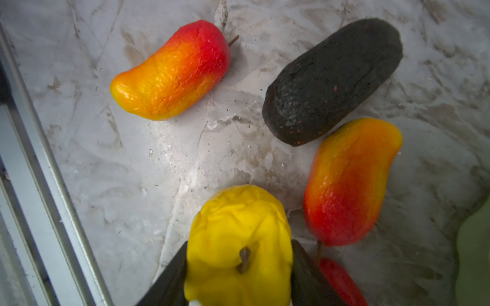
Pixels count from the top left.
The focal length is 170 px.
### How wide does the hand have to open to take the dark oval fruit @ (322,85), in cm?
4.1 cm.

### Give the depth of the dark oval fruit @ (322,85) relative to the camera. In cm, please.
9.4 cm.

